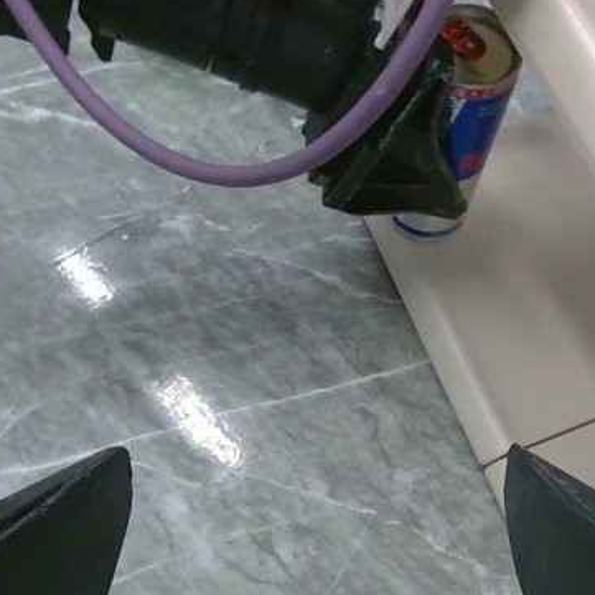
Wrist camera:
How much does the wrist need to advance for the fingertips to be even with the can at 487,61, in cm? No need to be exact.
23cm
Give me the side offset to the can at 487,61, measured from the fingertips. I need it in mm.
74mm right
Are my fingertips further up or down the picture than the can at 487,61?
down
